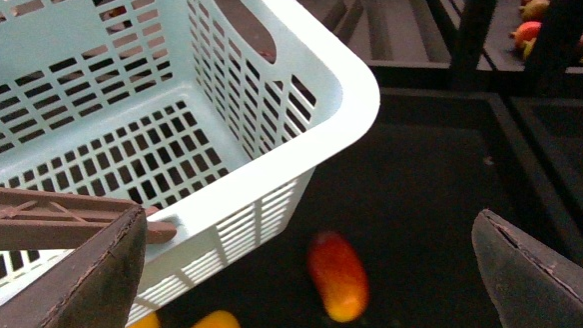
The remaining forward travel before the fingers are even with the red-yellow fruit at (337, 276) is 24 centimeters.
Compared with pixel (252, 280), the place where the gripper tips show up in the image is higher.
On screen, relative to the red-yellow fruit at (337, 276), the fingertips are higher.
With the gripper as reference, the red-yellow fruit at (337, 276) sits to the right.
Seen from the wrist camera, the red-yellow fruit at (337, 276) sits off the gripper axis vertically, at 31 centimeters down.
